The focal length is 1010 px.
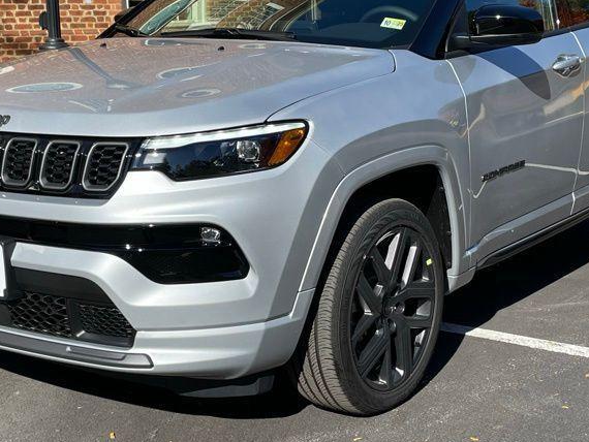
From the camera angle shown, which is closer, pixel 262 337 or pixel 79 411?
pixel 262 337

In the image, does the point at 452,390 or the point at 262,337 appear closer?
the point at 262,337

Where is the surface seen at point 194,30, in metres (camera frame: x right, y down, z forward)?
(-0.46, -0.88, 4.68)

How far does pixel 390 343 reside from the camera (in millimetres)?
3825

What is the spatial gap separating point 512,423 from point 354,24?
1.76 meters

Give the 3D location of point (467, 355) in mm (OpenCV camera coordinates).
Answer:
(787, 613, 4553)

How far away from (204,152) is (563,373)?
2056 mm

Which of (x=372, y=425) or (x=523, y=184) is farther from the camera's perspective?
(x=523, y=184)

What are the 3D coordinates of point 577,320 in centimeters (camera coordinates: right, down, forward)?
(143, 50, 503)

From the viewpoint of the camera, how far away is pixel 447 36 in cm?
412

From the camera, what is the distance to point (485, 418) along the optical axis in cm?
386

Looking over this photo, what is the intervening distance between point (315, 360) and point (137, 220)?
2.90ft

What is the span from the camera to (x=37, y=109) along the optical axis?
3.37m

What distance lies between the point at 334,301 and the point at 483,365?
4.04 feet

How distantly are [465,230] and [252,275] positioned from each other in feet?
4.14

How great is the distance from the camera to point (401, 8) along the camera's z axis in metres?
4.24

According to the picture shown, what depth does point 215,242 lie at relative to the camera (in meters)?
3.15

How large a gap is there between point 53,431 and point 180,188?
1.27 m

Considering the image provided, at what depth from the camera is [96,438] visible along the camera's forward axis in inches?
148

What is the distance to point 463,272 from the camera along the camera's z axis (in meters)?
4.21

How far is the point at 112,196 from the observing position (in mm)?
3149
